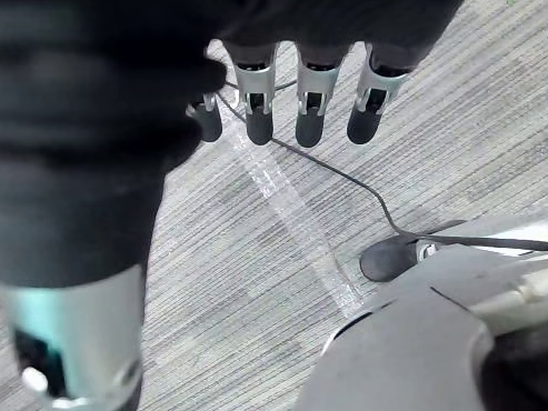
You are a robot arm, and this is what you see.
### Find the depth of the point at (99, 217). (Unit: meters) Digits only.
0.053

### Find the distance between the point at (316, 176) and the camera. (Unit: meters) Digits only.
0.624

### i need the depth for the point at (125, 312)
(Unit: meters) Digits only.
0.066

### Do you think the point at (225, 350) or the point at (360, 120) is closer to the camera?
point at (360, 120)

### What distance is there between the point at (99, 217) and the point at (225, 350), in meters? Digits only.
0.652

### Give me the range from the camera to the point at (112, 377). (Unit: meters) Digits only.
0.067

